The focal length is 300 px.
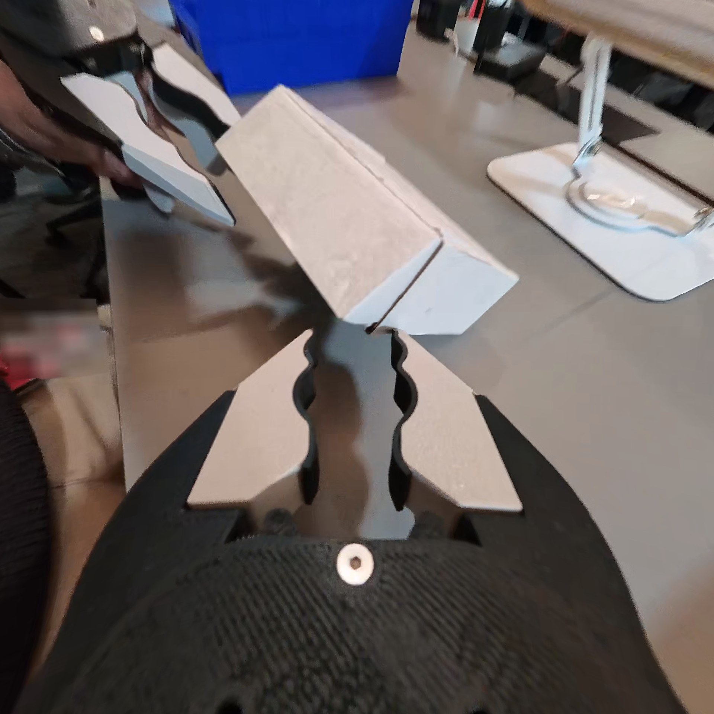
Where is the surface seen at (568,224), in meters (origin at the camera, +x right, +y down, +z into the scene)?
(0.205, -0.128, 0.290)

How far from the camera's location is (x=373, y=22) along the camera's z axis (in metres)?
0.40

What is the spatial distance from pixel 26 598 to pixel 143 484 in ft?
0.67

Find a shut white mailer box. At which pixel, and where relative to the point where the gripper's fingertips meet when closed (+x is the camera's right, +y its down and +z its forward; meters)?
[336,216], offset (-0.009, -0.050, -0.015)

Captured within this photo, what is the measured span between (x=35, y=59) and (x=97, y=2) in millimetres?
57

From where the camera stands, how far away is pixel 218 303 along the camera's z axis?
0.725 ft

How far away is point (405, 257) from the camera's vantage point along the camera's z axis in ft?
0.40

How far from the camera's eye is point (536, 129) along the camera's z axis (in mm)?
402

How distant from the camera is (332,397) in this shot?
0.19 m

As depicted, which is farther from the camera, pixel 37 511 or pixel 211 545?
pixel 37 511

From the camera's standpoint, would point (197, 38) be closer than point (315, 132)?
No

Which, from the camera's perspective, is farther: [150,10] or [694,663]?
[150,10]

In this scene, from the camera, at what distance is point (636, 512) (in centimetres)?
16.3

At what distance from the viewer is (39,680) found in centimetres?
4.1

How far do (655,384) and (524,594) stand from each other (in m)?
0.24

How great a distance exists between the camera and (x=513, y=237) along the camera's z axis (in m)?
0.28

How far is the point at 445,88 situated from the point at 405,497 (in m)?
0.60

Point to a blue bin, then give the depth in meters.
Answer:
[301,46], 0.385 meters

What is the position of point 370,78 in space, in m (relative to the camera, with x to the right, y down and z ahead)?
(0.021, -0.427, 0.459)
